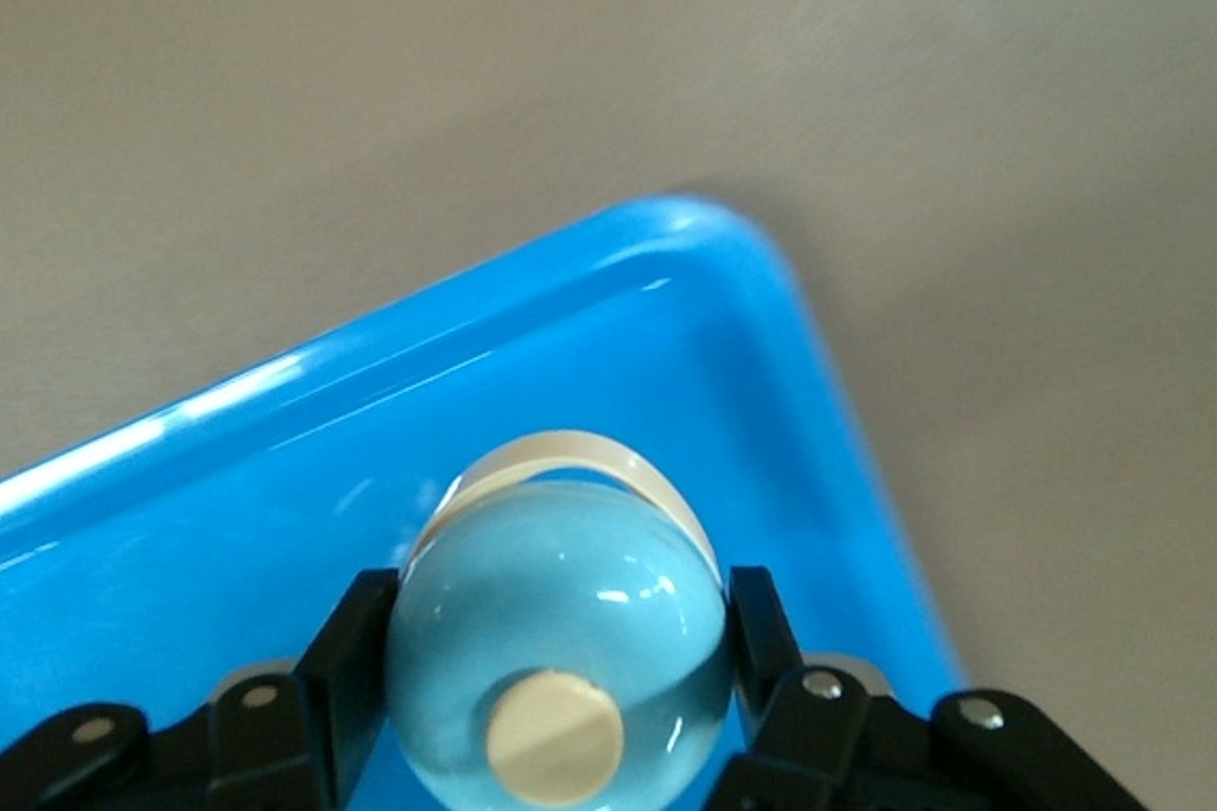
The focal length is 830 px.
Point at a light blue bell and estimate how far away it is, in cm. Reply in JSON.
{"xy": [557, 630], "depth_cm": 11.8}
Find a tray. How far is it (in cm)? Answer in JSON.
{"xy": [572, 266], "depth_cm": 21.6}
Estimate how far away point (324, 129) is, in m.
0.247
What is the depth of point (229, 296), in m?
0.251
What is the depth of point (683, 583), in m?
0.125
